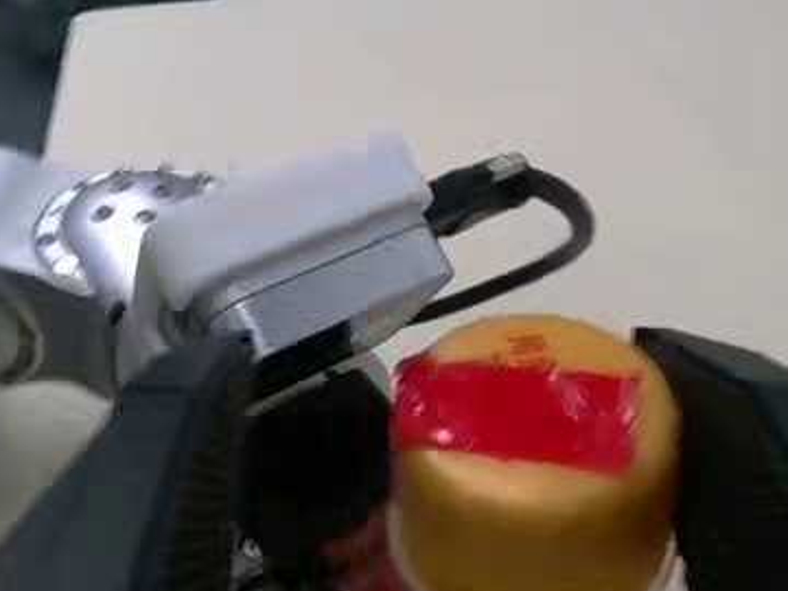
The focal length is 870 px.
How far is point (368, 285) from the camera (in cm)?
14.3
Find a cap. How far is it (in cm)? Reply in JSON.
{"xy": [535, 423], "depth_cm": 8.6}
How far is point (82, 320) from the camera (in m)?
0.229
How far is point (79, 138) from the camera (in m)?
0.501
